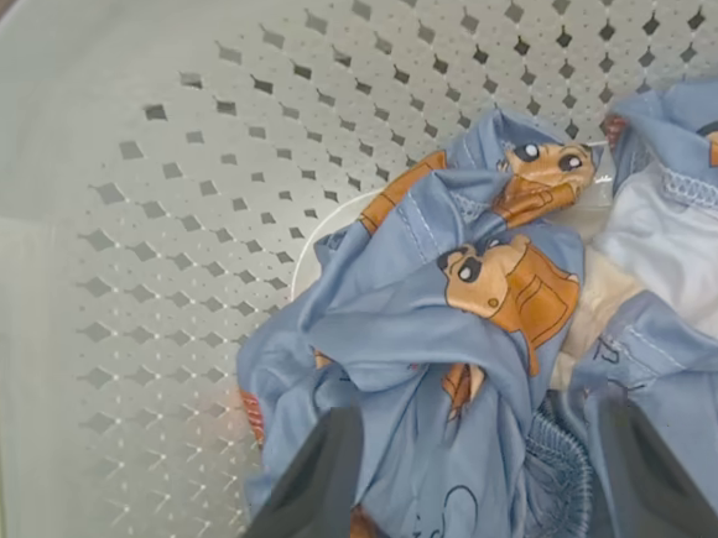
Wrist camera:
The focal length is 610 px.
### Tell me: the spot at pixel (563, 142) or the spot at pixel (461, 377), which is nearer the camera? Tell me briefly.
The spot at pixel (461, 377) is nearer the lens.

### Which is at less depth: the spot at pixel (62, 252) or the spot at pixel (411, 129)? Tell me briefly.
That's the spot at pixel (62, 252).

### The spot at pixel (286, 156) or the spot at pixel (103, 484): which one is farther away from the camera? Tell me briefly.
That's the spot at pixel (286, 156).

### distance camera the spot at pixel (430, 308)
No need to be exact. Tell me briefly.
The spot at pixel (430, 308) sits about 16cm away.

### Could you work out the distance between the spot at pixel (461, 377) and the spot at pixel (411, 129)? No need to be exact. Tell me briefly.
Approximately 8cm.

